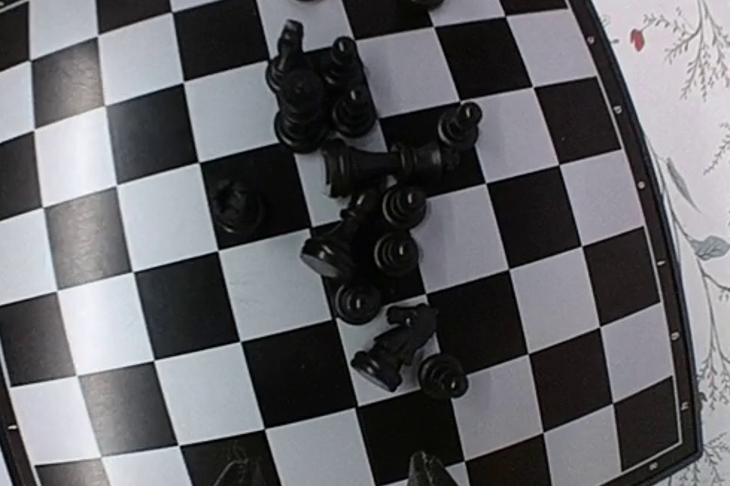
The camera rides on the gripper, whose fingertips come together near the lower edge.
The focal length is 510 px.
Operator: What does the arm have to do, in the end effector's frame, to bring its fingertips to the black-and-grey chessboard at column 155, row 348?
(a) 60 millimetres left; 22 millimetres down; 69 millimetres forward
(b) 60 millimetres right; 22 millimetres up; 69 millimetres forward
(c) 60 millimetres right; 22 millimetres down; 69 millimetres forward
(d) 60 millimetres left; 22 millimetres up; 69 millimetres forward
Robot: a
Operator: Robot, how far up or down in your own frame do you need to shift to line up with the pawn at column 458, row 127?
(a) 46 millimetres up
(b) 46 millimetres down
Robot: a
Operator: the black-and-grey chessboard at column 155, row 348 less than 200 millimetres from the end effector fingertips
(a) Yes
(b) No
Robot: a
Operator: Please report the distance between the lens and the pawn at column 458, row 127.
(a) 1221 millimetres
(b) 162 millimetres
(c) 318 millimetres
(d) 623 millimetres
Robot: b
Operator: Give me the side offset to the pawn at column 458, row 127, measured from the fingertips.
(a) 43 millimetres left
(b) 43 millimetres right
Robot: b
